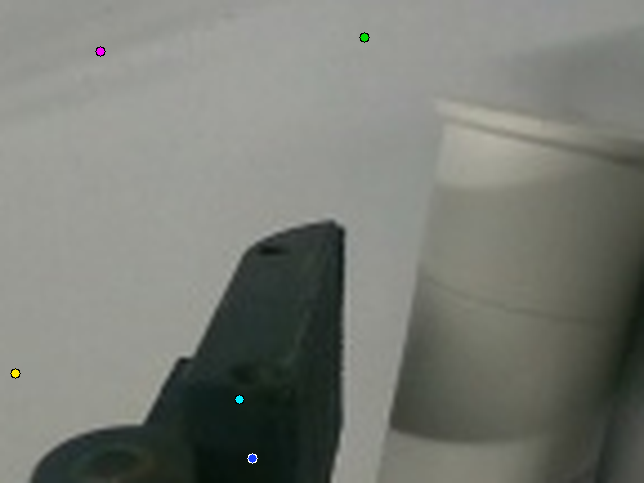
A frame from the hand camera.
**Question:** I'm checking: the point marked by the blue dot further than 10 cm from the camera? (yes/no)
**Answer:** No.

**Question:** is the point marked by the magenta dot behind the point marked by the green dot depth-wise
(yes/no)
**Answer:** Yes.

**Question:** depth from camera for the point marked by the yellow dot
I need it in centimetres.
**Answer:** The point marked by the yellow dot sits about 19.2 cm away.

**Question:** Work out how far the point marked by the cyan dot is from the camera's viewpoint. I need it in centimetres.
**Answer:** The depth is 7.1 cm.

